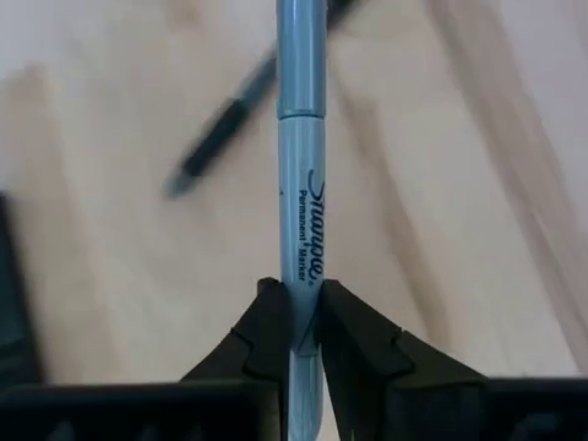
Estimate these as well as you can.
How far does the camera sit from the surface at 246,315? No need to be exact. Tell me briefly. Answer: About 82 mm.
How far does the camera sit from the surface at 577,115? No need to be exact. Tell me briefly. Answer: About 163 mm.
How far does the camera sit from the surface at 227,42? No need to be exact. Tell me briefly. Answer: About 188 mm.
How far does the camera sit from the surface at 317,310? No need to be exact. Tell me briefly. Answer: About 95 mm.
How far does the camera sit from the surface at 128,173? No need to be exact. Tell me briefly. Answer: About 193 mm.
